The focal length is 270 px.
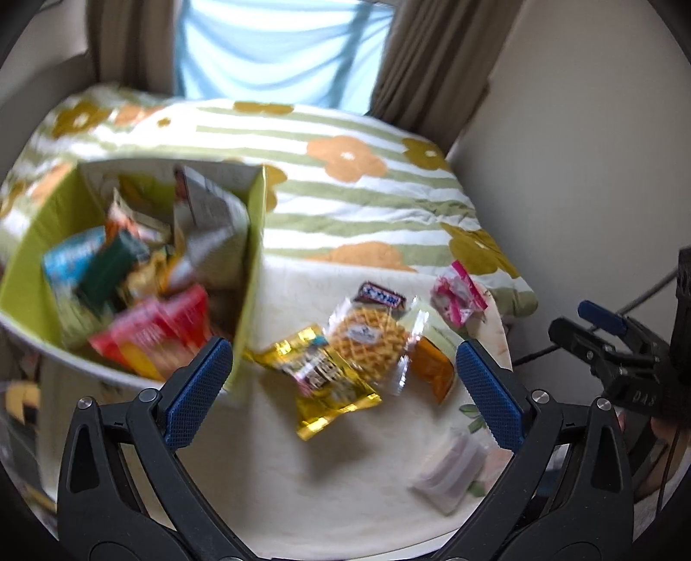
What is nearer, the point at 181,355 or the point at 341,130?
the point at 181,355

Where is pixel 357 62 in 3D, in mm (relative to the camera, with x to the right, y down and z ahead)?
(60, -1030, 1064)

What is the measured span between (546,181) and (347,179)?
72.4 centimetres

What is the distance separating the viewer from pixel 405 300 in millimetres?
395

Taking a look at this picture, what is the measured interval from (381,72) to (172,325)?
4.363 ft

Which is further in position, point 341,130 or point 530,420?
point 341,130

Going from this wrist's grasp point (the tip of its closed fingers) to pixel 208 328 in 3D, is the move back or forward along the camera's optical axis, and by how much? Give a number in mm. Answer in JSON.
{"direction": "forward", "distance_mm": 68}

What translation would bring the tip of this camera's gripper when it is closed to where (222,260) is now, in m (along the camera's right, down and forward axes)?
(-0.112, -0.039, 0.095)

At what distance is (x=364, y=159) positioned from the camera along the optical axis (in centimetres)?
94.1

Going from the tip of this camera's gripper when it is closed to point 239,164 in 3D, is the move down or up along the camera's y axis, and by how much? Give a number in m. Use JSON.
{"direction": "up", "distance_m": 0.158}

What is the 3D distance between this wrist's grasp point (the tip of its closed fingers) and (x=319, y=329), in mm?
205

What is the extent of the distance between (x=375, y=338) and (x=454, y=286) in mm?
169

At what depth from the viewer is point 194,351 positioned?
0.602ft

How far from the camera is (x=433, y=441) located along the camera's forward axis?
29.5cm

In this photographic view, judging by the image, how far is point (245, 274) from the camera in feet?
0.795

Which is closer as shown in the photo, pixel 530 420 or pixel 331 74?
pixel 530 420

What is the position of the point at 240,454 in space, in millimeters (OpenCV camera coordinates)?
(-116, 208, 221)

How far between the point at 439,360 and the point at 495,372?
0.247 metres

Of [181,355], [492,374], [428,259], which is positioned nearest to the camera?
[492,374]

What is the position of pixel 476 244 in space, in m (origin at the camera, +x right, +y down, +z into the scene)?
(0.403, -0.066, 0.747)

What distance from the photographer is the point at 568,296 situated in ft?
1.979

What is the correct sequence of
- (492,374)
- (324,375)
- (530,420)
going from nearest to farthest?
(530,420) < (492,374) < (324,375)

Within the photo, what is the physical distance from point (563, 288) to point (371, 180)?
745mm

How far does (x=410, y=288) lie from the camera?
1.370 feet

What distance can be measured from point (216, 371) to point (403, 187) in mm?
917

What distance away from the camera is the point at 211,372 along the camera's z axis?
89mm

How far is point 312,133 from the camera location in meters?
0.955
